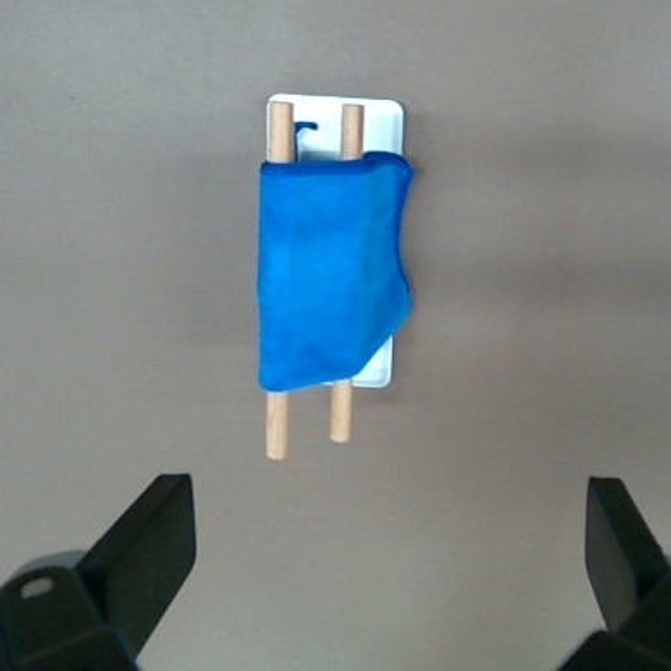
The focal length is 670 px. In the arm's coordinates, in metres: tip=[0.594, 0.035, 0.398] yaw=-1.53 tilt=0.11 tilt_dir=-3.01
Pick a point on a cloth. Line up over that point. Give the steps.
Cloth: at (332, 283)
Where the gripper would land: (415, 246)
Gap right in the image: about -0.052 m
Gap up in the image: about -0.004 m
Image right, in the arm's axes = (cos(yaw), sin(yaw)) = (cos(-1.53), sin(-1.53)) = (0.041, -0.999)
Image up, in the arm's axes = (-sin(yaw), cos(yaw)) = (0.999, 0.041)
Move = gap right * image right + gap up * image up = -0.052 * (0.041, -0.999) + (-0.004) * (0.999, 0.041) = (-0.006, 0.052) m
Target = tip + move = (0.594, 0.035) + (-0.006, 0.052) = (0.588, 0.087) m
Distance to move = sqrt((-0.006)^2 + 0.052^2) = 0.052 m
Lined up before moving (within 0.02 m)? 0.052 >= 0.02, so no
